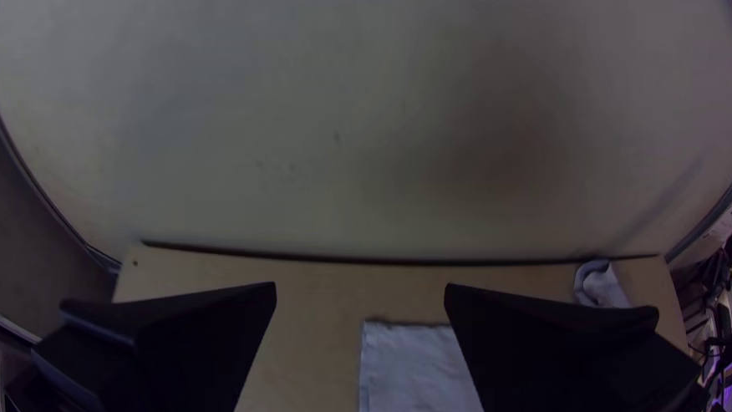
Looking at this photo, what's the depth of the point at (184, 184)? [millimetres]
262
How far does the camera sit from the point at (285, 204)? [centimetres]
29.6
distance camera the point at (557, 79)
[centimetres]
19.1
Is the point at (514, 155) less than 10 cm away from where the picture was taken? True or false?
false
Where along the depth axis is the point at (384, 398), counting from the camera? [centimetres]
26.0
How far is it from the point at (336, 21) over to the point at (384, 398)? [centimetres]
34.5
